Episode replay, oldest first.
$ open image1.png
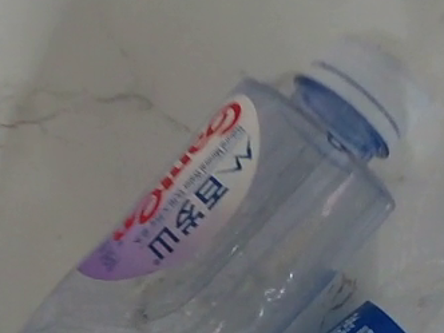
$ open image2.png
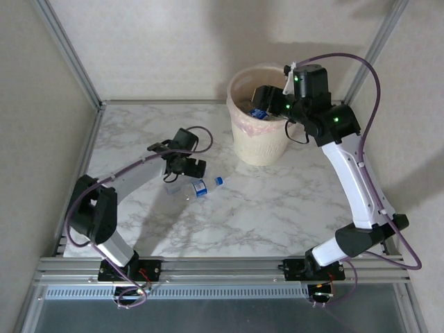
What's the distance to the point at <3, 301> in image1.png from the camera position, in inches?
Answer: 6.9
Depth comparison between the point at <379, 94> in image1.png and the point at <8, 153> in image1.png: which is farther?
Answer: point at <8, 153> in image1.png
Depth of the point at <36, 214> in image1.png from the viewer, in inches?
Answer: 6.9
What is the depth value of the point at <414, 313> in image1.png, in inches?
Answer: 7.1
